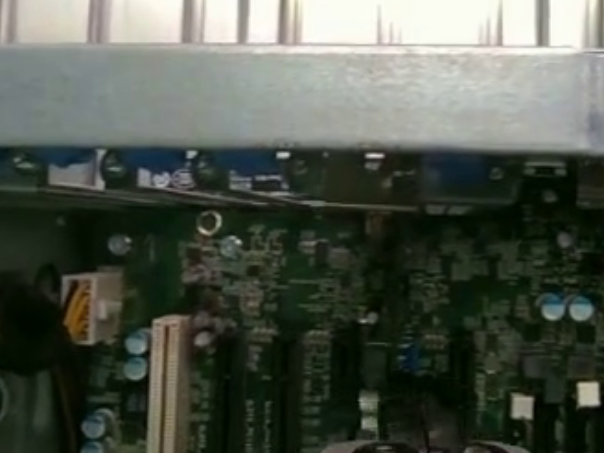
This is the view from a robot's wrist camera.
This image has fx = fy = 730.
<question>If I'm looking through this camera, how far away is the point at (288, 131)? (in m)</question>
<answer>Around 0.112 meters.</answer>
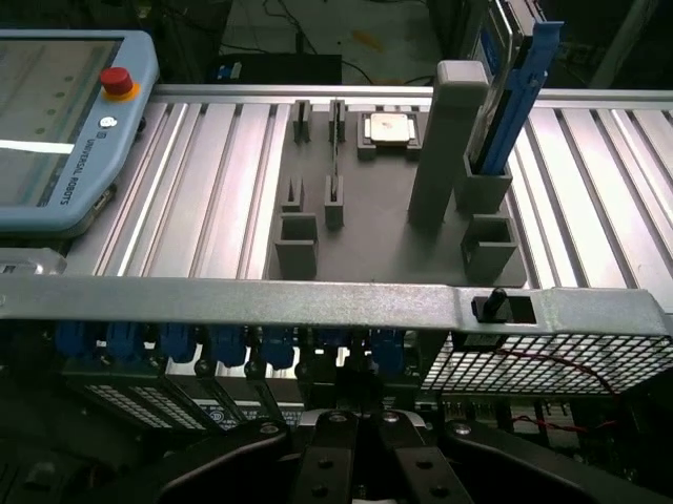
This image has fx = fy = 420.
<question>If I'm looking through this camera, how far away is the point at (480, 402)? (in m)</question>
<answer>Around 0.241 meters.</answer>
